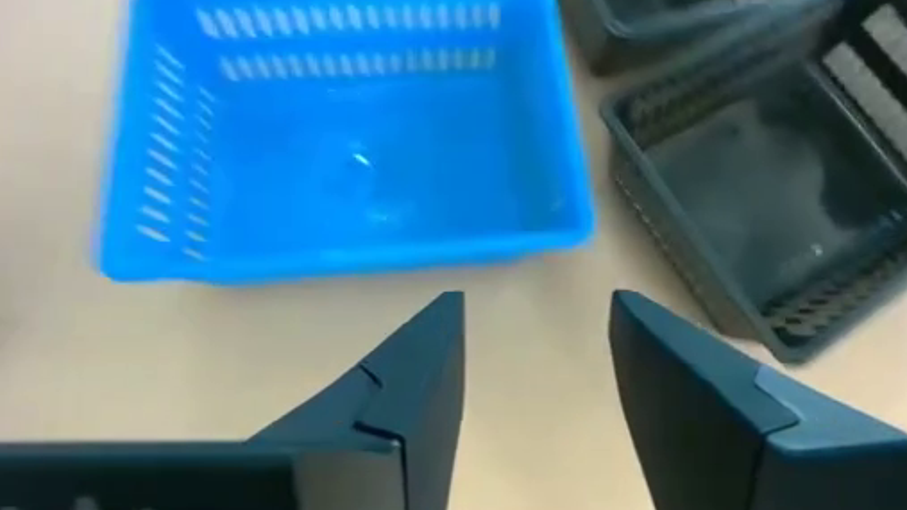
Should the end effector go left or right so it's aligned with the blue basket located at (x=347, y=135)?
left

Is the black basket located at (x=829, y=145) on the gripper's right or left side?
right

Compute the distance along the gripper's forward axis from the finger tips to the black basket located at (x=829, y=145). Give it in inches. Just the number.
6.8

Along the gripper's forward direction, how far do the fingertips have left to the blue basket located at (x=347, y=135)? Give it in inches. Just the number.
6.0

